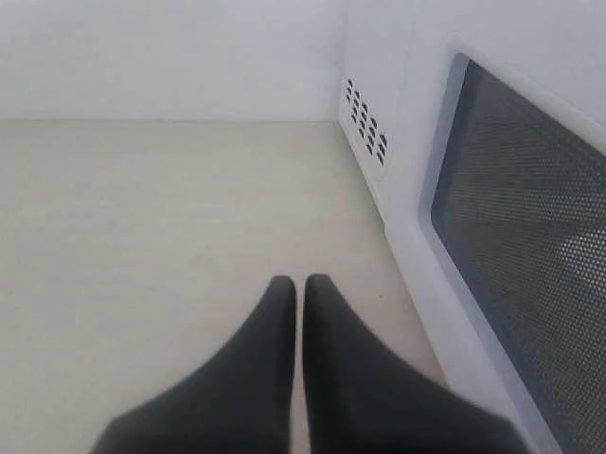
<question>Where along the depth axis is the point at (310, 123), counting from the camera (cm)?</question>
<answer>62.6 cm</answer>
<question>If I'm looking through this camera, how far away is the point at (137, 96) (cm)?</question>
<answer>58.9 cm</answer>
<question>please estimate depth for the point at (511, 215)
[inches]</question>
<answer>9.7 in</answer>
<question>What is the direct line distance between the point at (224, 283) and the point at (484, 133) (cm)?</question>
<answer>21.4 cm</answer>
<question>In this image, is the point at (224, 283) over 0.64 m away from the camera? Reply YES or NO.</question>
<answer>NO</answer>
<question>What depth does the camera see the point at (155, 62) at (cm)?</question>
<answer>56.5 cm</answer>
